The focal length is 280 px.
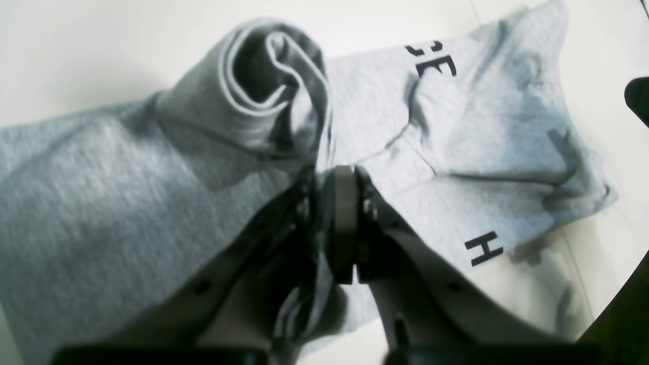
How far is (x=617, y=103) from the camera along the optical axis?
0.305m

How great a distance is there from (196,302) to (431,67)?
0.766ft

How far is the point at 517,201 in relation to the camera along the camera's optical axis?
233mm

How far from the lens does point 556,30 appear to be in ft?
0.900

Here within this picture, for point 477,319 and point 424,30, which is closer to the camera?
point 477,319

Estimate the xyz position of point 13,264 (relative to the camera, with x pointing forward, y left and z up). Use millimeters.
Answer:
(131, 154, -39)

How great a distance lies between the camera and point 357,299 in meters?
0.180

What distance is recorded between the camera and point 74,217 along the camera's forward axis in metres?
0.140

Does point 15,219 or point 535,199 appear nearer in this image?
point 15,219

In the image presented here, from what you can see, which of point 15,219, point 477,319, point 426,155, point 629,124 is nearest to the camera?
point 477,319

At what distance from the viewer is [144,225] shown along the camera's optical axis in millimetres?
150

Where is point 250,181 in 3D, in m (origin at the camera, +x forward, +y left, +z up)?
(0.154, 0.045, 0.002)

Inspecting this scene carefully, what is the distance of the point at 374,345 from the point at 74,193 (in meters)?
0.198

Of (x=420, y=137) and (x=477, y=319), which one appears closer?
(x=477, y=319)

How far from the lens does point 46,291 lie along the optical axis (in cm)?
13.3

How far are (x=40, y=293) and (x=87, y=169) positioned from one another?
65mm

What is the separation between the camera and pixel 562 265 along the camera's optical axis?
0.242 m

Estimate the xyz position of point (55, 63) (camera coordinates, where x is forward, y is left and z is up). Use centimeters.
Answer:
(15.1, 15.3, 6.8)

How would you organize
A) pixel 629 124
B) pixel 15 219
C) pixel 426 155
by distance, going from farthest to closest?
pixel 629 124 → pixel 426 155 → pixel 15 219

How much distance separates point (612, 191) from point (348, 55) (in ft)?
0.968

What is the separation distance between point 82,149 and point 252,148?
3.59 inches

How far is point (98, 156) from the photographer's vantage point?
149mm

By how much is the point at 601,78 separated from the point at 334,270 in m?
0.394
